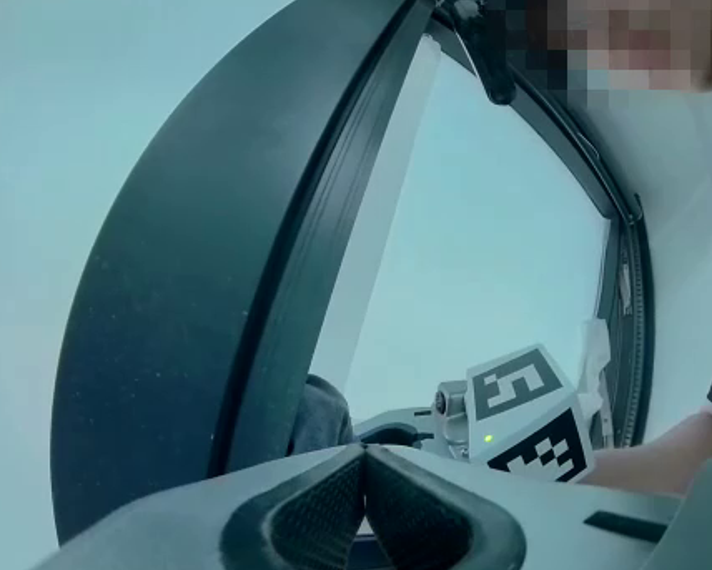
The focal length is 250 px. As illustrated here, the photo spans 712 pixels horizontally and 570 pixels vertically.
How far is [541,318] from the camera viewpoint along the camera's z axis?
1.560 ft

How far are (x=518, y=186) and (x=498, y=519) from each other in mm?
586

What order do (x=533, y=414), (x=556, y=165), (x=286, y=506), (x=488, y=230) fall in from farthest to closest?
(x=556, y=165)
(x=488, y=230)
(x=533, y=414)
(x=286, y=506)

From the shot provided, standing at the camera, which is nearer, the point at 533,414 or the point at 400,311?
the point at 533,414

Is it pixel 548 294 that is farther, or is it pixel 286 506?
pixel 548 294

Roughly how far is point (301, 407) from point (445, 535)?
0.334 feet

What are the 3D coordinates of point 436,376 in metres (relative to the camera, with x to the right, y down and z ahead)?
(0.135, 0.151, 0.387)

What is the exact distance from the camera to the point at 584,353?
52.4cm

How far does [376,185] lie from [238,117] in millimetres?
260

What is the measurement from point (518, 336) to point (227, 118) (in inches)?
21.77

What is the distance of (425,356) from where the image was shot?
382 millimetres

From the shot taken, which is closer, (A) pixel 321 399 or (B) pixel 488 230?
(A) pixel 321 399

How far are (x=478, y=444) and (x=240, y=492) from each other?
108 millimetres

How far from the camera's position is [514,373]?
0.135 meters

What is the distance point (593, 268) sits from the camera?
1.851 feet

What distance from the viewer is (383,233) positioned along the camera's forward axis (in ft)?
1.206

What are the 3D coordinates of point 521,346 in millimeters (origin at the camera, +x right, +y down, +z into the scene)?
(344, 119, 452)

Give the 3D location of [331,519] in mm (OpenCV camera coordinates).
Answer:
(-9, 84, 67)

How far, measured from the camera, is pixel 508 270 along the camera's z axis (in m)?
0.445

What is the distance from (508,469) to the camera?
0.094 meters

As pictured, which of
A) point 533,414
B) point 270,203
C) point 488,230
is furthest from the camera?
point 488,230

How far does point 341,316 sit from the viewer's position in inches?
13.52

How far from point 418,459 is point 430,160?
433mm
